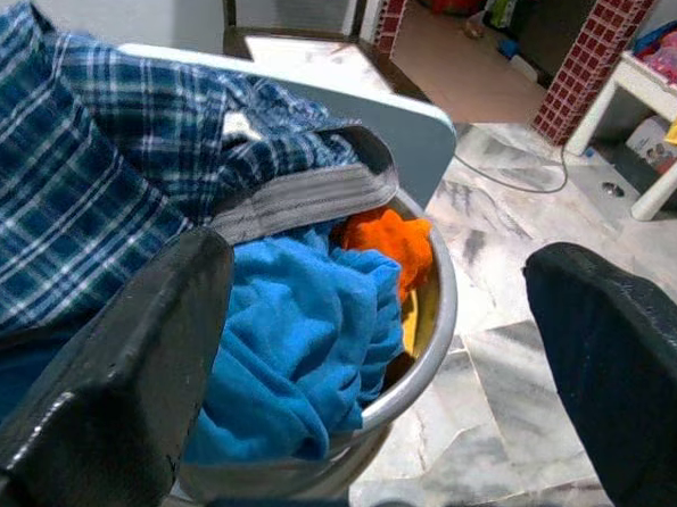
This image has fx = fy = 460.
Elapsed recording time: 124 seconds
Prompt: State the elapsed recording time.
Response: The elapsed recording time is 124 seconds.

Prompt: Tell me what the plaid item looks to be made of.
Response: Woven fabric

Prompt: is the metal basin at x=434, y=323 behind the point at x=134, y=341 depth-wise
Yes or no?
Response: Yes

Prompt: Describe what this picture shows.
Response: Two dark gripper fingers frame a round basin holding blue and orange cloth, with a blue plaid garment at its side and a marble-patterned tiled floor around it.

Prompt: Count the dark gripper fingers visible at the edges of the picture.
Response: Two

